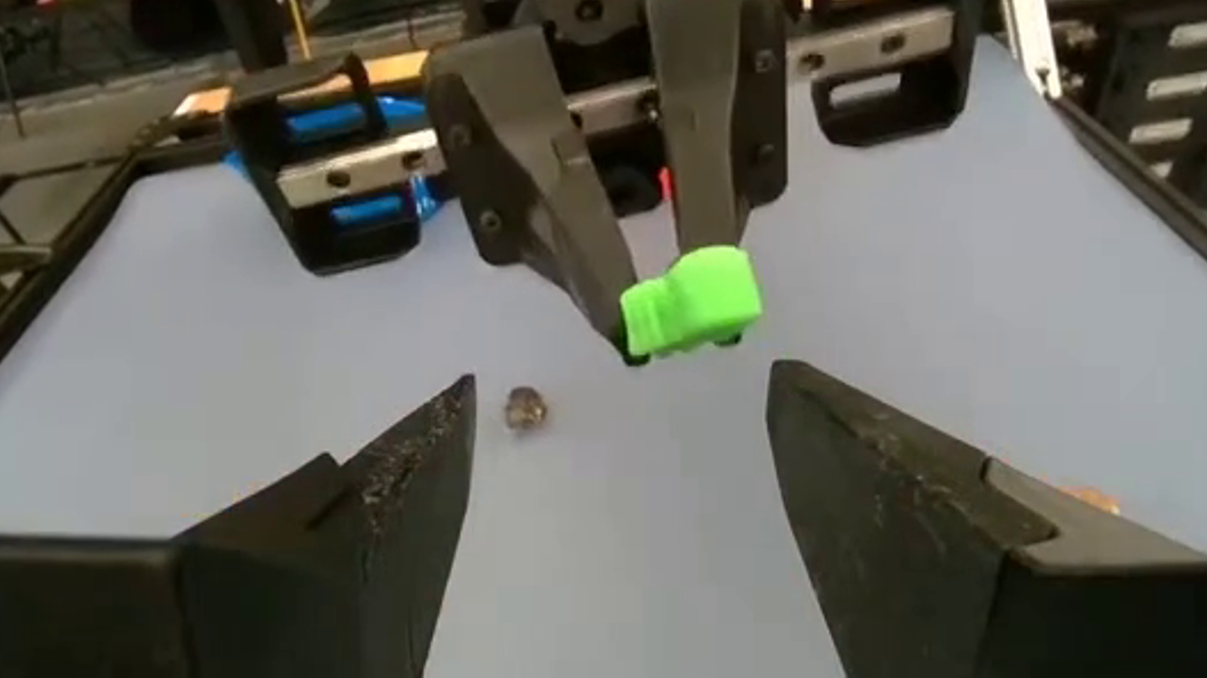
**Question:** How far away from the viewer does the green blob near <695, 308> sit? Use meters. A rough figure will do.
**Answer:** 0.10 meters

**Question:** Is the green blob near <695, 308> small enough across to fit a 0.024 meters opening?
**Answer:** yep

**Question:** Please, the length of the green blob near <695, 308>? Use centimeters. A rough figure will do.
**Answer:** 2 centimeters

